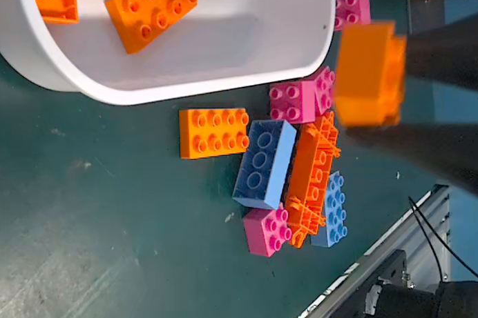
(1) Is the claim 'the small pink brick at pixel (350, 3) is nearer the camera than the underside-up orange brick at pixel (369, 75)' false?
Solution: Yes
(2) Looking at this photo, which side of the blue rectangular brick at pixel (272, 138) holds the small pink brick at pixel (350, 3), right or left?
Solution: Right
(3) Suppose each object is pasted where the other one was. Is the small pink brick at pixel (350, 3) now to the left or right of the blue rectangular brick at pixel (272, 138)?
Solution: Left
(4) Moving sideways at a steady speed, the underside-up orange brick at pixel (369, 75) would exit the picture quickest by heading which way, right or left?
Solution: Right
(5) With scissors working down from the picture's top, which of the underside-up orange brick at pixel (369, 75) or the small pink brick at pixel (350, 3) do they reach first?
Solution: The small pink brick
